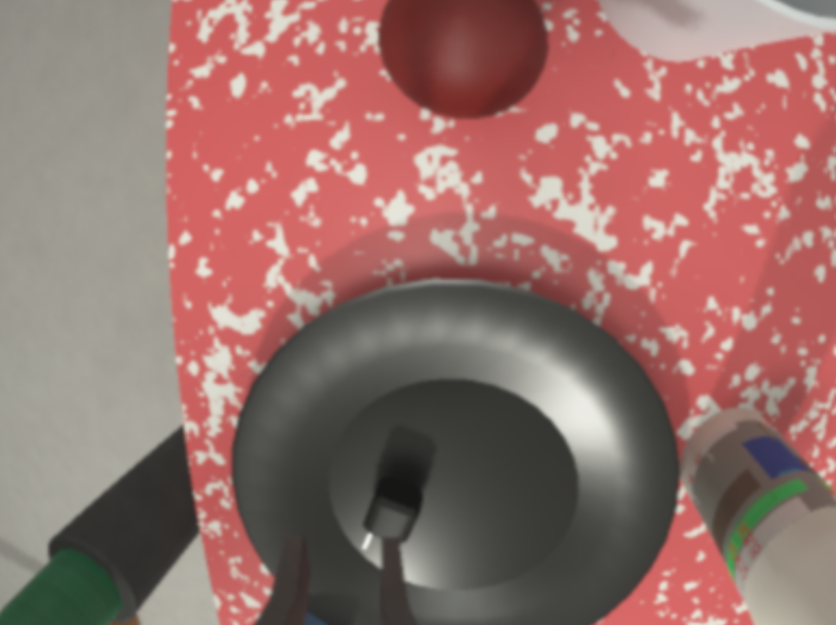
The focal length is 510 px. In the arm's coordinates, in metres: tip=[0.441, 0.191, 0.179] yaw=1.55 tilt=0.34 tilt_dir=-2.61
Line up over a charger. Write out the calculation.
Charger: pixel (394, 508)
Spot straight below the gripper: (406, 394)
Error right in the picture ≈ -0.001 m
Error up in the picture ≈ -0.049 m
Picture right, in the arm's axes = (cos(yaw), sin(yaw)) = (cos(1.55), sin(1.55)) = (0.021, 1.000)
Picture up, in the arm's axes = (-sin(yaw), cos(yaw)) = (-1.000, 0.021)
Move = error right × picture right + error up × picture up = -0.001 × (0.021, 1.000) + (-0.049) × (-1.000, 0.021) = (0.049, -0.002) m
Target = tip + move = (0.441, 0.191) + (0.049, -0.002) = (0.490, 0.189) m
Distance to move = √(0.049² + (-0.002)²) = 0.049 m
Lined up before the move (within 0.02 m)? 0.049 ≥ 0.02, so no
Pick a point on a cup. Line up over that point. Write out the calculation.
Cup: pixel (708, 1)
Spot straight below the gripper: (406, 394)
Error right in the picture ≈ 0.094 m
Error up in the picture ≈ 0.156 m
Picture right, in the arm's axes = (cos(yaw), sin(yaw)) = (cos(1.55), sin(1.55)) = (0.021, 1.000)
Picture up, in the arm's axes = (-sin(yaw), cos(yaw)) = (-1.000, 0.021)
Move = error right × picture right + error up × picture up = 0.094 × (0.021, 1.000) + 0.156 × (-1.000, 0.021) = (-0.154, 0.097) m
Target = tip + move = (0.441, 0.191) + (-0.154, 0.097) = (0.287, 0.288) m
Distance to move = √((-0.154)² + 0.097²) = 0.182 m
Lined up before the move (within 0.02 m)? 0.182 ≥ 0.02, so no
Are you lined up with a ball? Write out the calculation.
Ball: pixel (463, 40)
Spot straight below the gripper: (406, 394)
Error right in the picture ≈ 0.024 m
Error up in the picture ≈ 0.144 m
Picture right, in the arm's axes = (cos(yaw), sin(yaw)) = (cos(1.55), sin(1.55)) = (0.021, 1.000)
Picture up, in the arm's axes = (-sin(yaw), cos(yaw)) = (-1.000, 0.021)
Move = error right × picture right + error up × picture up = 0.024 × (0.021, 1.000) + 0.144 × (-1.000, 0.021) = (-0.143, 0.027) m
Target = tip + move = (0.441, 0.191) + (-0.143, 0.027) = (0.298, 0.218) m
Distance to move = √((-0.143)² + 0.027²) = 0.146 m
Lined up (within 0.02 m)? 0.146 ≥ 0.02, so no
